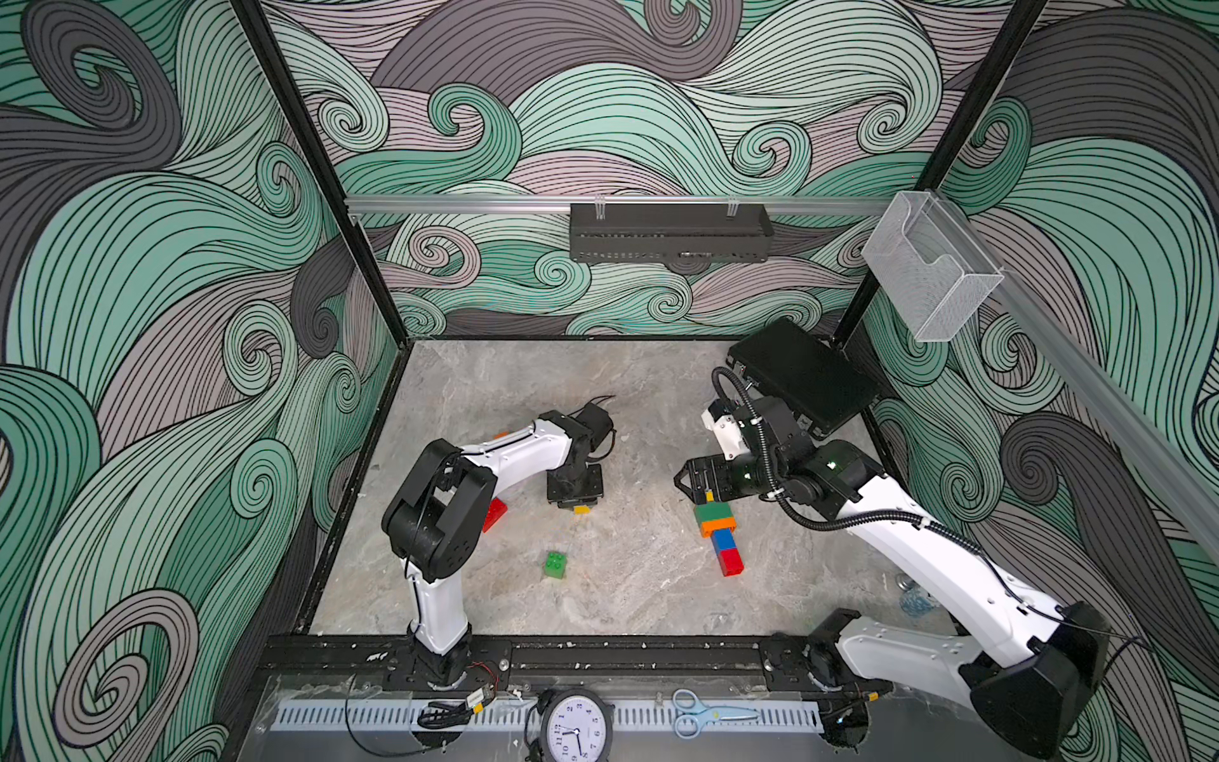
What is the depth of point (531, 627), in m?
0.792
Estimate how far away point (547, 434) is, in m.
0.645
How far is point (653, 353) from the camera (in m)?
1.216
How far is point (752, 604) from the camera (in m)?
0.815
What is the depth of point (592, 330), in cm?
126.4
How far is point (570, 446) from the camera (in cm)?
67.0
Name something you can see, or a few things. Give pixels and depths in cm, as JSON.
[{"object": "red square lego brick", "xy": [731, 565], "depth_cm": 83.3}, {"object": "green square lego brick", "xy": [555, 562], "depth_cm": 82.4}, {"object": "blue square lego brick", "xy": [722, 538], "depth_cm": 87.3}, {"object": "orange long lego brick", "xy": [706, 528], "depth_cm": 88.2}, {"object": "black base rail", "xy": [699, 661], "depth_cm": 76.1}]
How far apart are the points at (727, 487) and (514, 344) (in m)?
0.735
